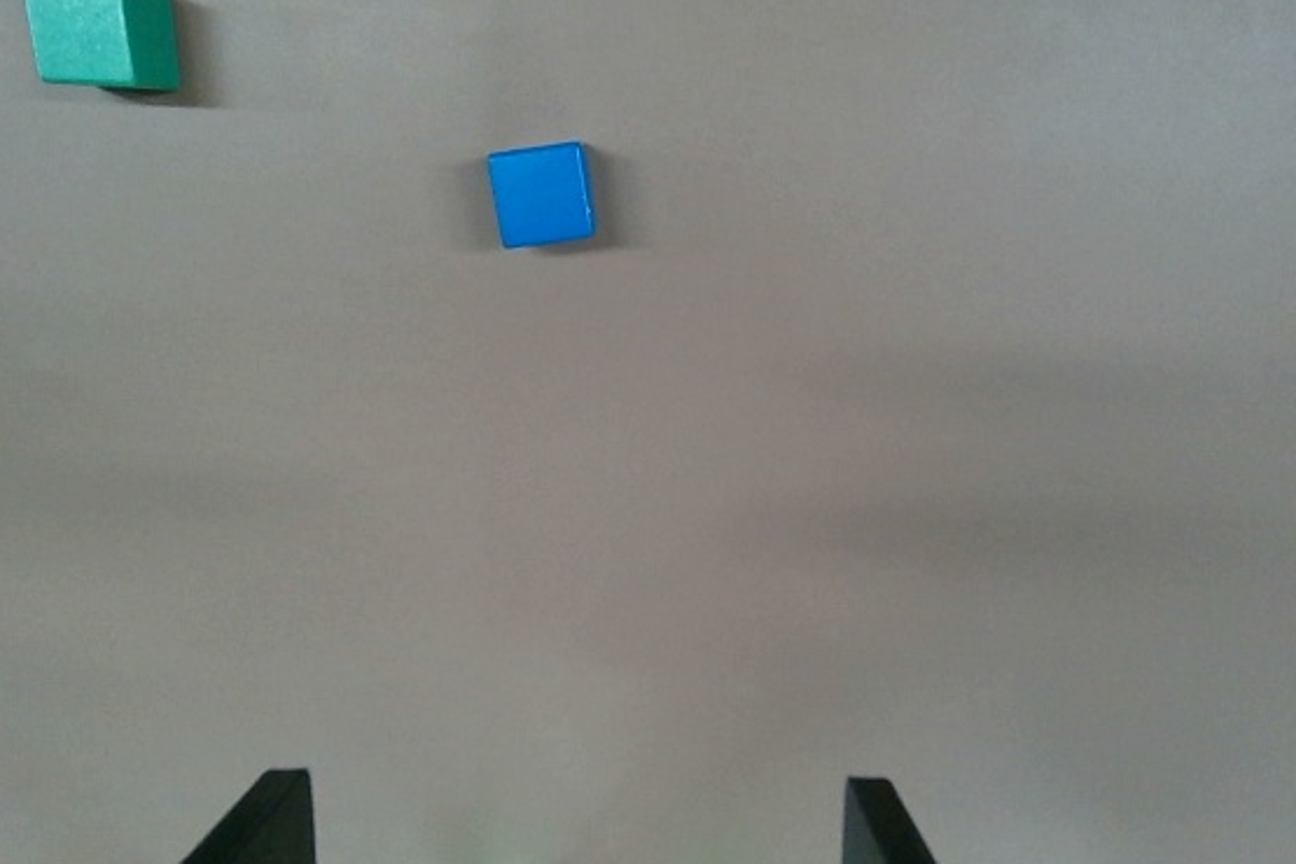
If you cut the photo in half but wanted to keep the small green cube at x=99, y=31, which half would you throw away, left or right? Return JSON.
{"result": "right"}
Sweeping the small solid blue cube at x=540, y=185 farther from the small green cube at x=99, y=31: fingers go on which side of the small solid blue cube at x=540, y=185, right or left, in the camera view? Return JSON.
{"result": "left"}
